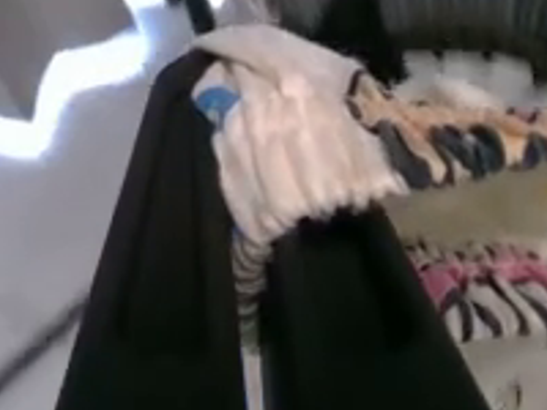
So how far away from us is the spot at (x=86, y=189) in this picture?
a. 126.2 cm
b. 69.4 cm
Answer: a.
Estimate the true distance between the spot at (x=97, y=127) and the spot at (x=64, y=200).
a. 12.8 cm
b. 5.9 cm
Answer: a.
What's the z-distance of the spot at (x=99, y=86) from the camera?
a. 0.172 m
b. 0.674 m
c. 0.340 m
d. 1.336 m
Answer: d.
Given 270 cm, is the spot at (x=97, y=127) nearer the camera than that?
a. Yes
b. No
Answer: a.
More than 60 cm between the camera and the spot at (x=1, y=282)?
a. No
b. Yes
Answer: b.
